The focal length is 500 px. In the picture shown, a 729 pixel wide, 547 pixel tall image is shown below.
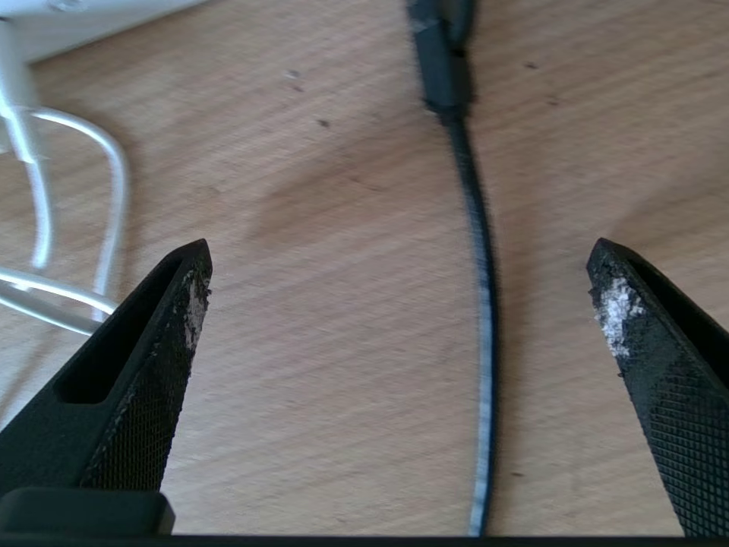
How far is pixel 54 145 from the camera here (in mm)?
143

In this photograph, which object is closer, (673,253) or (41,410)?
(41,410)

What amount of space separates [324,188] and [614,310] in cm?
7.8

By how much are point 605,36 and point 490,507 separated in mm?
129

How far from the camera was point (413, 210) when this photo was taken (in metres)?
0.13

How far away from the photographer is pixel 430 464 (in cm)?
14.5

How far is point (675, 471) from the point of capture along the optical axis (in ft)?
0.30

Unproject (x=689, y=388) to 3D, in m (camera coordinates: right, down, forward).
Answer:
(0.056, 0.020, 0.085)

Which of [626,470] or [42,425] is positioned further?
[626,470]

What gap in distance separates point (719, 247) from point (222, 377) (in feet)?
0.46

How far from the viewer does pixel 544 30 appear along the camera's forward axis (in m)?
0.12

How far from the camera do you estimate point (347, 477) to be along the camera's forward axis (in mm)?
150

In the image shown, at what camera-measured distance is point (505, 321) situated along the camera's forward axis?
0.436 ft

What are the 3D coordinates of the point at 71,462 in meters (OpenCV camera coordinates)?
(-0.039, 0.025, 0.065)

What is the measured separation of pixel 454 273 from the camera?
136mm

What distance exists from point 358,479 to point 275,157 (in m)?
0.10

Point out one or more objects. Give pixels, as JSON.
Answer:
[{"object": "ethernet cable", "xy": [489, 327]}]
